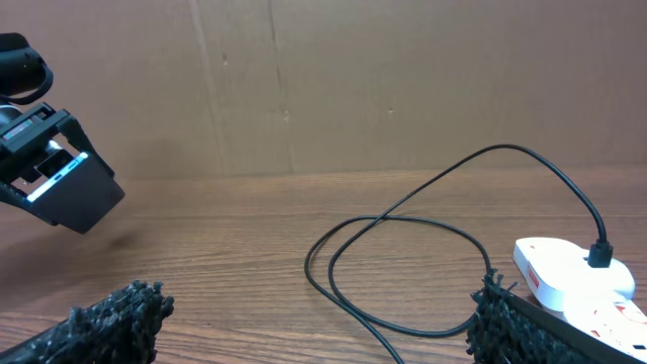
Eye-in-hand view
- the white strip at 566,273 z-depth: 27.6 centimeters.
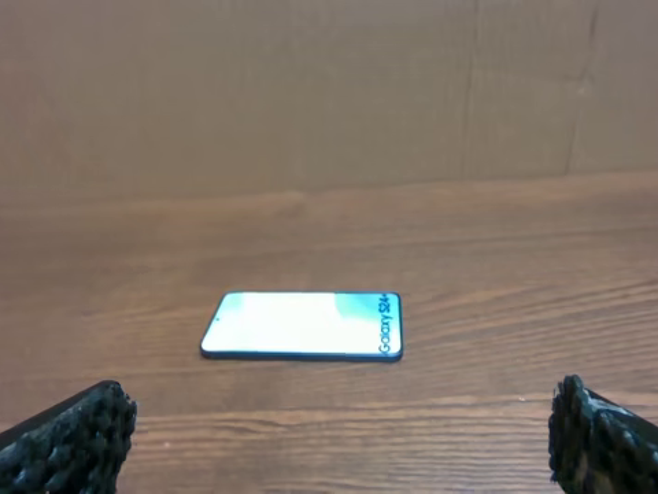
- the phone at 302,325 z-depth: 36.7 centimeters.
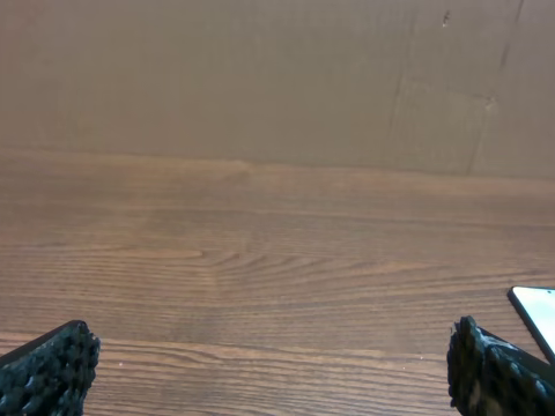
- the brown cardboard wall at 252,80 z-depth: 57.3 centimeters.
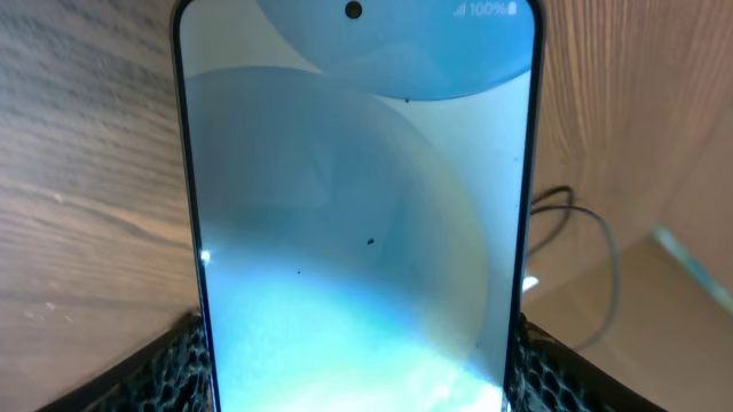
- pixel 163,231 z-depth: 19.0 centimeters.
